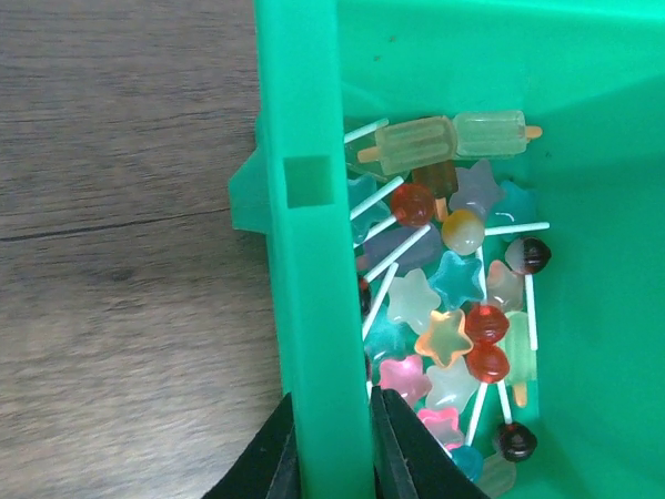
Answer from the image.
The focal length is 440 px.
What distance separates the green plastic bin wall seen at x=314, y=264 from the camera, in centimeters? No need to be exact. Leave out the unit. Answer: 7
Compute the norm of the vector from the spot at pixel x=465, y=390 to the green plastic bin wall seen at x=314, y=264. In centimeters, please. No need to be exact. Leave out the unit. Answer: 11
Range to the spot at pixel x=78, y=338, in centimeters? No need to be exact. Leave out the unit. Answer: 12
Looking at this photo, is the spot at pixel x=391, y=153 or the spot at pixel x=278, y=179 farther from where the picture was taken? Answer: spot at pixel x=391, y=153
